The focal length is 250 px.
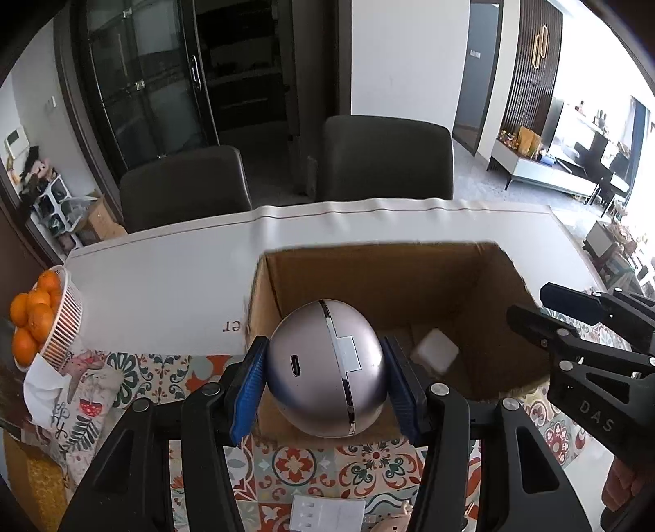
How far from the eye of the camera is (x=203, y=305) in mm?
355

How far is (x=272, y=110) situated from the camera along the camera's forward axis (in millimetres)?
2498

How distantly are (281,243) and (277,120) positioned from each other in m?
2.94

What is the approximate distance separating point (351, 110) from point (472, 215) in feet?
2.96

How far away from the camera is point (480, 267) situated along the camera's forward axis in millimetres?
227

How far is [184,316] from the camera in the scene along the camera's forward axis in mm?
343

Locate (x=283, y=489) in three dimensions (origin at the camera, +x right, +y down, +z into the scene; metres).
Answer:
(-0.046, 0.236, 0.205)

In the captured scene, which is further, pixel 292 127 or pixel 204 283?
pixel 292 127

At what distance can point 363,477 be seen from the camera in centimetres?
21.3

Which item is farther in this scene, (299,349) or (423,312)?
(423,312)

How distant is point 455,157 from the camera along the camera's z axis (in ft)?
7.42

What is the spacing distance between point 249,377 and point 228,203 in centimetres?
50.2

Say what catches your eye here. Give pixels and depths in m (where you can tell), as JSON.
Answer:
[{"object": "open cardboard box", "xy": [507, 347], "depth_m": 0.194}, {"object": "white card", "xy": [328, 513]}]

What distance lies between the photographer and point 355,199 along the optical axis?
65.2 centimetres

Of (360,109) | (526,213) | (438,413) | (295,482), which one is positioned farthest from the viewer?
(360,109)

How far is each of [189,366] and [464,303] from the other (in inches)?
14.56

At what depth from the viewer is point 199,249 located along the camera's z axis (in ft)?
1.40

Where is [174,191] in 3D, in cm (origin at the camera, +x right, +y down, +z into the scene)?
(-34.7, -20.0, 48.2)
